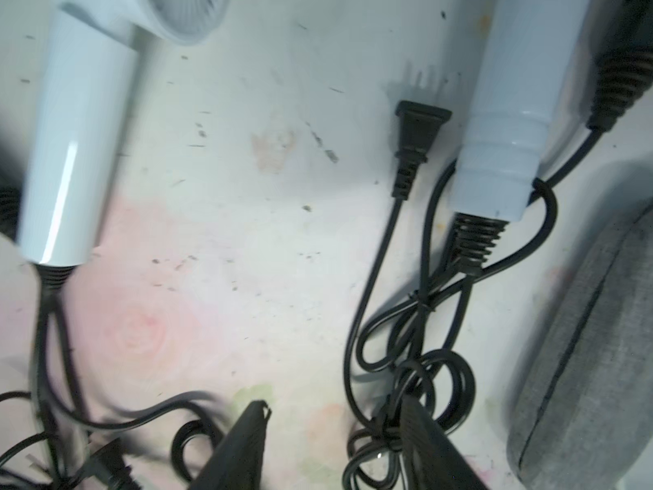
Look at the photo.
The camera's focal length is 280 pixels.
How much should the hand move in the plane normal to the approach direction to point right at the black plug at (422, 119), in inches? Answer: right 1.9, up 3.2
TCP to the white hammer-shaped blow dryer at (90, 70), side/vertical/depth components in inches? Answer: left 4.5, up 4.0, forward 3.6
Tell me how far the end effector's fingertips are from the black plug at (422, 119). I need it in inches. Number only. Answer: 5.3
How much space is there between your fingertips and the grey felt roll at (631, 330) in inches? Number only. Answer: 5.7
